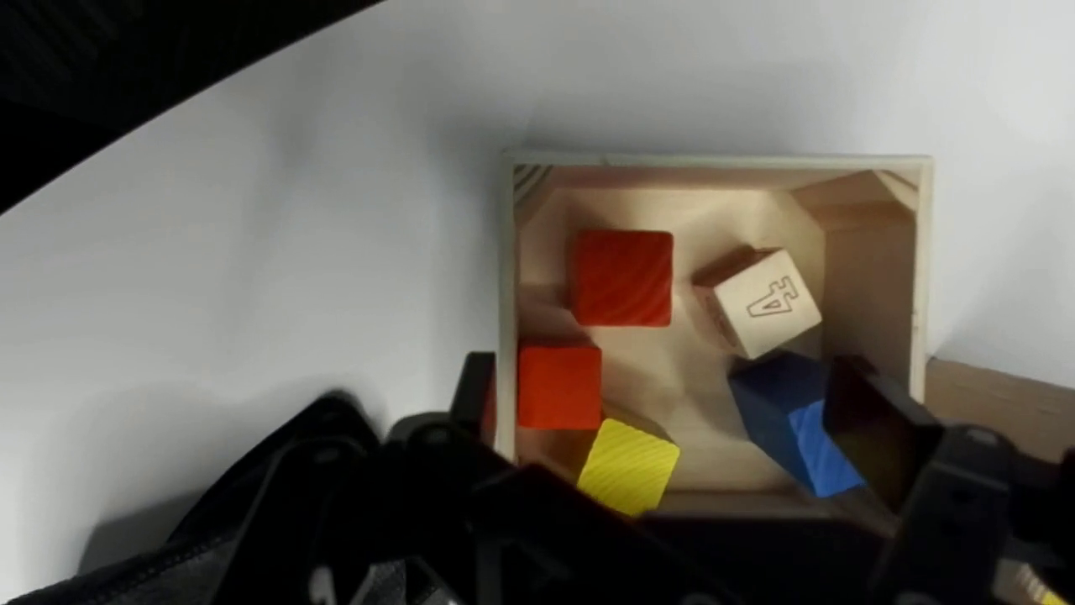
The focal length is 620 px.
from the camera's view, the wooden box located at (834,208) is, relative to the red block located at (621,259), on the right.
Toward the blue block located at (778,389), the wooden box located at (834,208) must move in the image in this vertical direction: down.
The red block located at (621,259) is offset from the blue block located at (778,389), in the camera's directions, by 5.8 centimetres to the left, 4.5 centimetres up and 1.8 centimetres back.
